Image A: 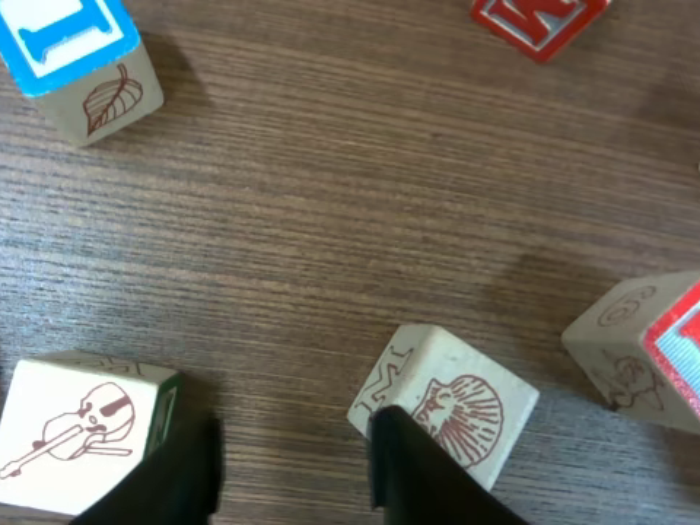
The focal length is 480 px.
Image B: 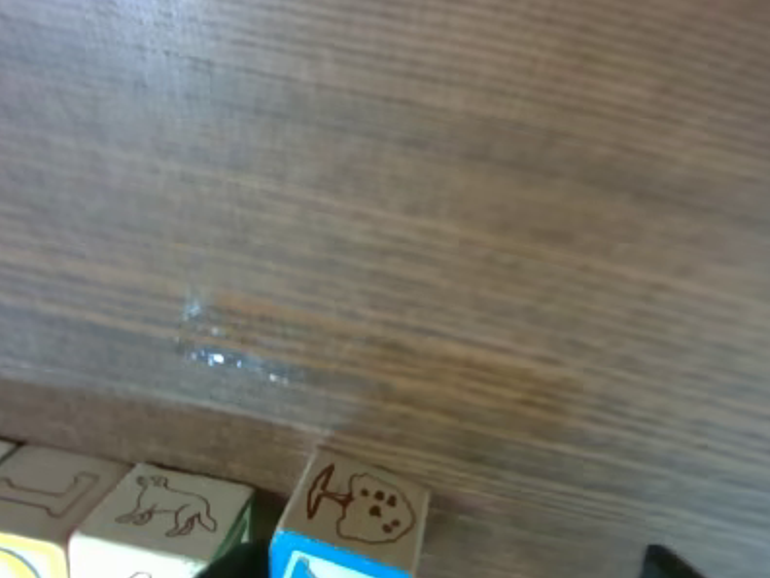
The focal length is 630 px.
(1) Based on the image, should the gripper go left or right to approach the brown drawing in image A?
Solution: right
